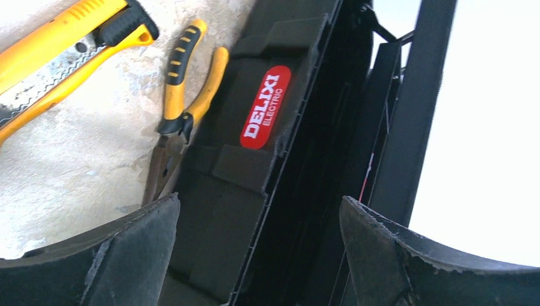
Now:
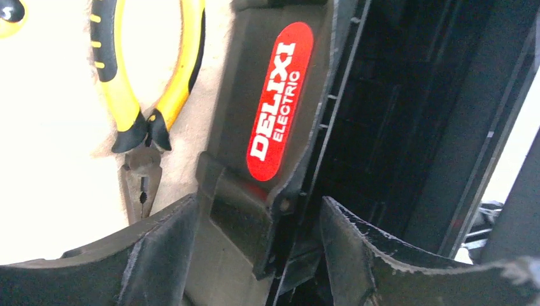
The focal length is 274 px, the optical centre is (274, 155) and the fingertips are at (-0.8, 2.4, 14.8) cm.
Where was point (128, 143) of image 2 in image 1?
[172, 128]
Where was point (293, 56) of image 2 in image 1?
[277, 81]
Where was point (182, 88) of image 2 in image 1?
[207, 102]
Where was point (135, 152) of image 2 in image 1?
[171, 136]
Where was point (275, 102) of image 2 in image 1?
[265, 104]
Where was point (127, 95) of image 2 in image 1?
[181, 97]
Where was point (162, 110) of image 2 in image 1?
[193, 113]
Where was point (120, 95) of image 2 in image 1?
[178, 95]
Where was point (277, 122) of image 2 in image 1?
[266, 115]
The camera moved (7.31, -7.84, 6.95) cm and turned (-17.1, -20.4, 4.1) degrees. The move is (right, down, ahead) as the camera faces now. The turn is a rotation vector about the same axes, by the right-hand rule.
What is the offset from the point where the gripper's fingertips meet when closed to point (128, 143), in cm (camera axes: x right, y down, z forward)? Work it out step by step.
Same point in image 1: (172, 128)
Lens distortion: small
With the camera's turn undone = (172, 128) rotated by (17.1, 20.4, -4.1) degrees = (266, 49)
Parallax in x = 266 − 128 = 138 px
Pixels from centre = 266 − 274 = -8 px
Depth = (focal length × move right − pixels from centre × move ahead) / parallax = (274 × 7.31 − (-8) × 6.95) / 138 = (2002.94 − (-55.6)) / 138 = 2058.54 / 138 = 14.9 cm
Right of the camera = (x − centre x) × depth / focal length = (128 − 274) × 14.9 / 274 = -7.9 cm
Down from the camera = (y − centre y) × depth / focal length = (143 − 155) × 14.9 / 274 = -0.7 cm
Offset = (right, down, depth) − fingertips = (-7.9, -0.7, 14.9) − (-0.8, 2.4, 14.8) = (-7.1, -3.1, 0.1) cm
Between the fingers? no
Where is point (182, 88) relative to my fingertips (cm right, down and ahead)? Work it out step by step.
Same point in image 1: (207, 102)
Lens distortion: small
With the camera's turn undone = (207, 102) rotated by (17.1, 20.4, -4.1) degrees = (298, 13)
Parallax in x = 298 − 182 = 116 px
Pixels from centre = 298 − 274 = 24 px
Depth = (focal length × move right − pixels from centre × move ahead) / parallax = (274 × 7.31 − 24 × 6.95) / 116 = (2002.94 − 166.8) / 116 = 1836.14 / 116 = 15.8 cm
Right of the camera = (x − centre x) × depth / focal length = (182 − 274) × 15.8 / 274 = -5.3 cm
Down from the camera = (y − centre y) × depth / focal length = (88 − 155) × 15.8 / 274 = -3.9 cm
Offset = (right, down, depth) − fingertips = (-5.3, -3.9, 15.8) − (-0.8, 2.4, 14.8) = (-4.5, -6.3, 1.0) cm
Between the fingers? no
